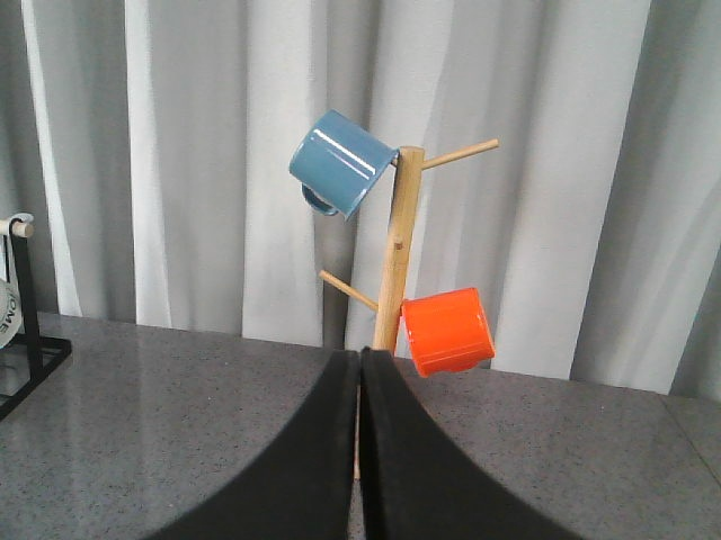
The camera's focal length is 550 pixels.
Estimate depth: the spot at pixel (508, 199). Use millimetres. About 632 mm from the camera.
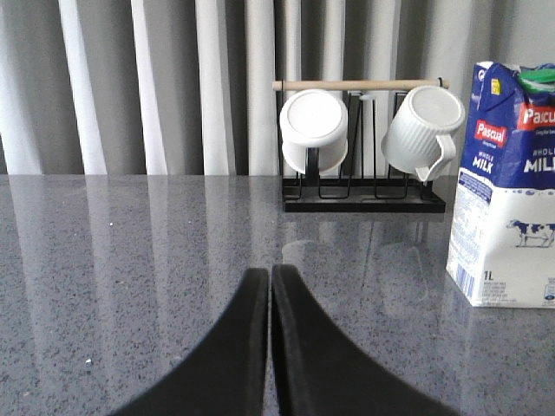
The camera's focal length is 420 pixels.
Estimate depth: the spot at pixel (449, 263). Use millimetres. About 417 mm from the camera.
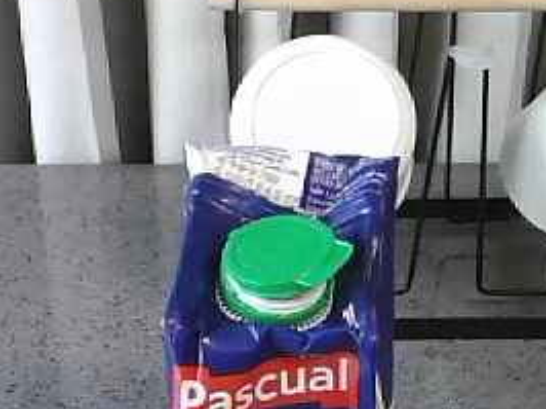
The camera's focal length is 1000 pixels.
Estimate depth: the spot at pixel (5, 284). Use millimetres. About 581 mm from the camera.
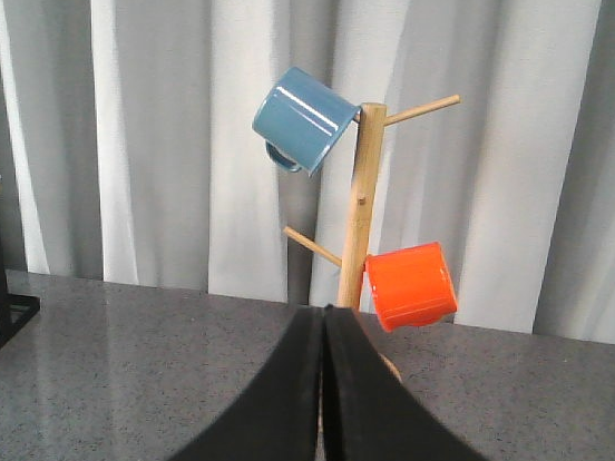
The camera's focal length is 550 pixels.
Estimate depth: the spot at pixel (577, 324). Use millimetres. About 678 mm from the camera.
